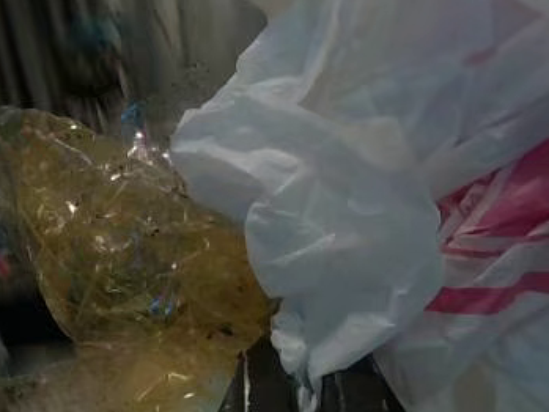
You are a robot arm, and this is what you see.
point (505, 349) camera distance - 107 mm.
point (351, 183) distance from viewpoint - 90 mm.
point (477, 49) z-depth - 97 mm.
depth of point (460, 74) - 99 mm.
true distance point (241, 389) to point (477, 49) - 60 mm.
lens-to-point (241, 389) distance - 81 mm.
